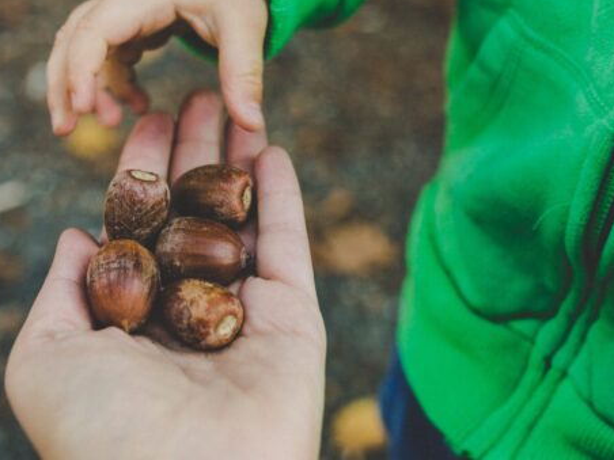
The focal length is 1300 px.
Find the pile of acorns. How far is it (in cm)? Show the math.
Position in the image: (174, 254)
Opposite edges: (136, 330), (197, 167)
Apparent size = sqrt((197 - 136)^2 + (330 - 167)^2) = 174 px
Physical size ≈ 5.0 cm
Depth = focal length * physical size / apparent size = 1300 * 5.0 / 174 = 37.4 cm
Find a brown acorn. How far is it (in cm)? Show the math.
Position in the image: (200, 251)
Opposite edges: (156, 243), (250, 259)
Apparent size = sqrt((250 - 156)^2 + (259 - 243)^2) = 95 px
Physical size ≈ 2.8 cm
Depth = focal length * physical size / apparent size = 1300 * 2.8 / 95 = 38.3 cm
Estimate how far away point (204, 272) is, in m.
0.372
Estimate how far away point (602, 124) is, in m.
0.335
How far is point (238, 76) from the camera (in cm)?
35.2
